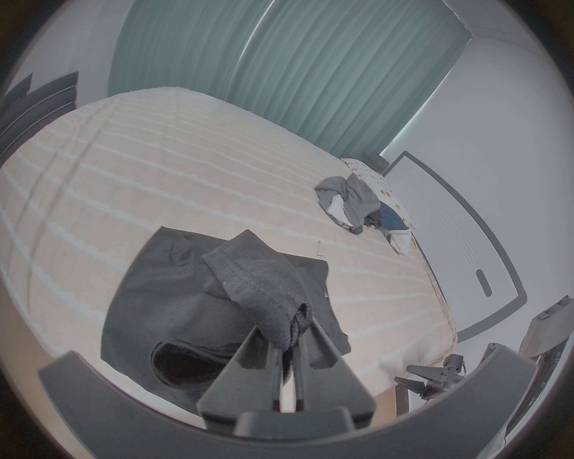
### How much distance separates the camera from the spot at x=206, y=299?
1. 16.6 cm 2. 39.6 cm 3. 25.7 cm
1

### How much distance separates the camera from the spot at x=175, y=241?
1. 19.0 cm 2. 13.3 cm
1

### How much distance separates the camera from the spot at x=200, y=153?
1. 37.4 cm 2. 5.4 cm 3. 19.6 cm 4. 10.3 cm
1

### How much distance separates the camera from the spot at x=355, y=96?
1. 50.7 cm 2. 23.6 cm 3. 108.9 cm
3

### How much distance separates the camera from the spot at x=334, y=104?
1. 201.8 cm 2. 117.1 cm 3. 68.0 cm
2

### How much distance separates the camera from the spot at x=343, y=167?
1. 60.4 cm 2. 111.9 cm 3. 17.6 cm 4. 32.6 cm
2

